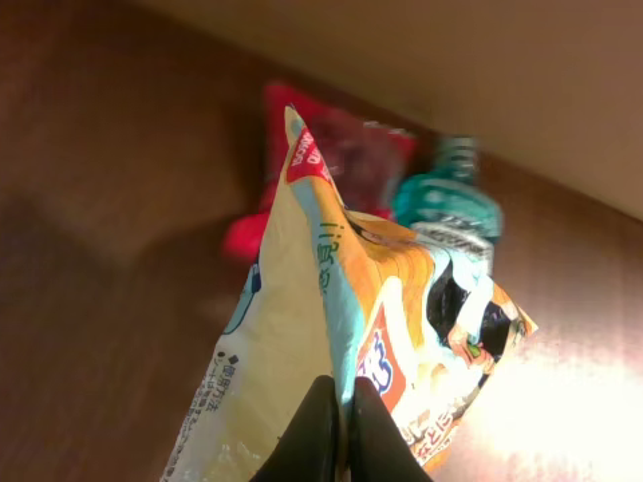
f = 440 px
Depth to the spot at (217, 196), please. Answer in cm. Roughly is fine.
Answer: 29 centimeters.
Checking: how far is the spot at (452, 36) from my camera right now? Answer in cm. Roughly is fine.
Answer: 29 centimeters.
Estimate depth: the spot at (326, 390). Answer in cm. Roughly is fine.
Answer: 8 centimeters.
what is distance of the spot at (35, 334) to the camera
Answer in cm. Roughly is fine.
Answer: 24 centimeters.
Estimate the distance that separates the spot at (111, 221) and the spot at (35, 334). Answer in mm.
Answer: 74 millimeters.
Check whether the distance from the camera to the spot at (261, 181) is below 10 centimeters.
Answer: No.
